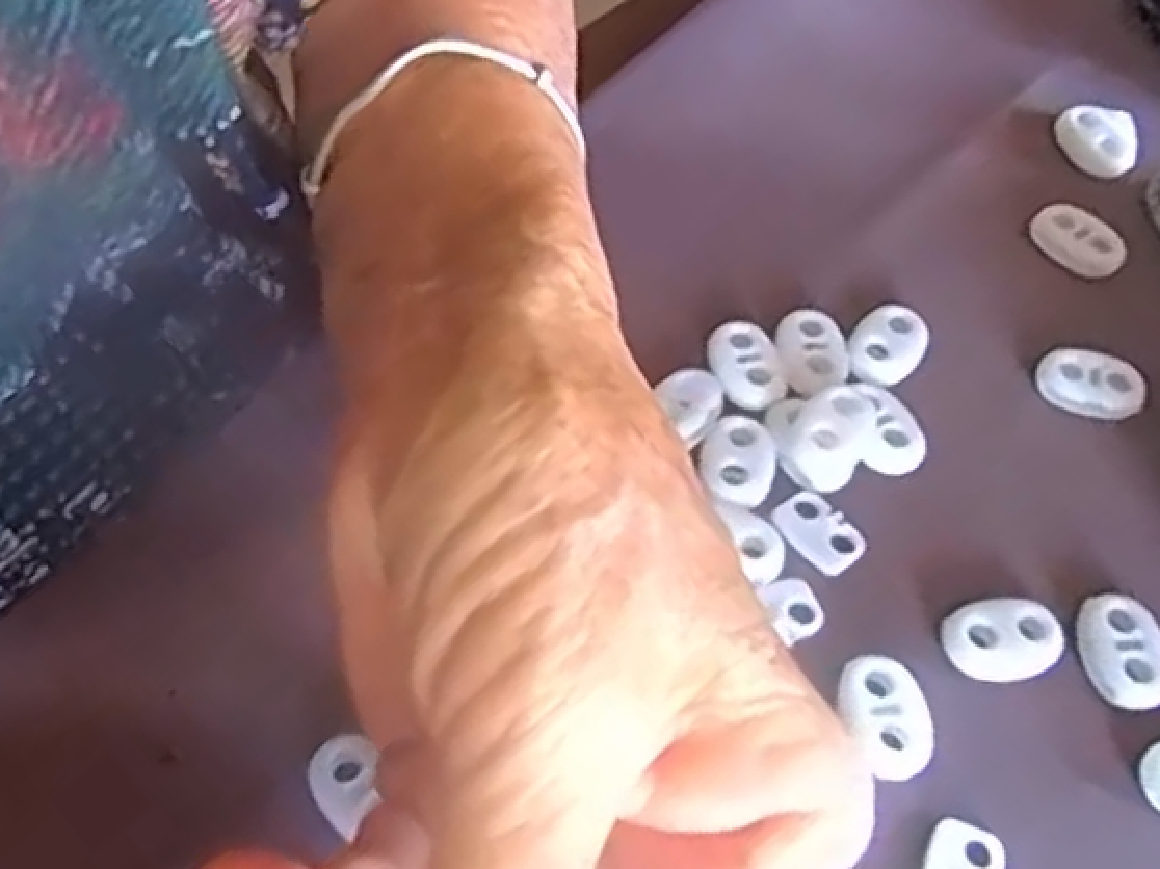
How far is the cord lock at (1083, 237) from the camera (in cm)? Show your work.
Endpoints: (1037, 212), (1118, 270)
Physical size ≈ 2.4 cm
Size in pixels = √((1118 - 1037)² + (270 - 212)²) = 100 px
Focal length ≈ 1190 px
Distance from the camera = focal length × physical size / size in pixels = 1190 × 2.4 / 100 = 28.6 cm
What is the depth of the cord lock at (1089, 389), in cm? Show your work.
Endpoints: (1034, 371), (1146, 398)
Physical size ≈ 2.6 cm
Size in pixels = √((1146 - 1034)² + (398 - 371)²) = 115 px
Distance from the camera = focal length × physical size / size in pixels = 1190 × 2.6 / 115 = 26.9 cm
